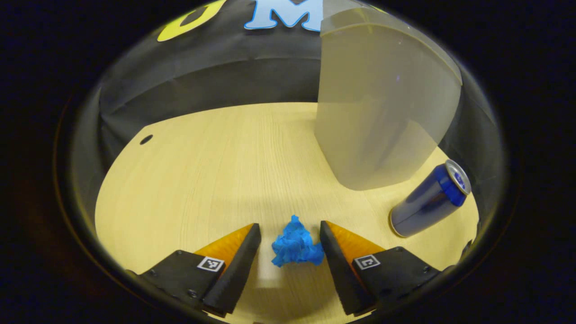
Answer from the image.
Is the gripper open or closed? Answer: It's open.
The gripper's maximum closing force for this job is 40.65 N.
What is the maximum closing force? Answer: 40.65 N
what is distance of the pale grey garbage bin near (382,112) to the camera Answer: Roughly 4.5 in
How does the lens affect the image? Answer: Fisheye distortion with dark edges.
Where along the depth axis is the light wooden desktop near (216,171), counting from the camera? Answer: Roughly 9.3 in
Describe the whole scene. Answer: A gripper with two black and orange fingers reaches over a light wooden surface, with a crumpled blue item between the fingertips. To the right are a dark blue can and a large pale grey container. Dark fabric hangs behind, with a yellow shape and a blue letter M near the top.
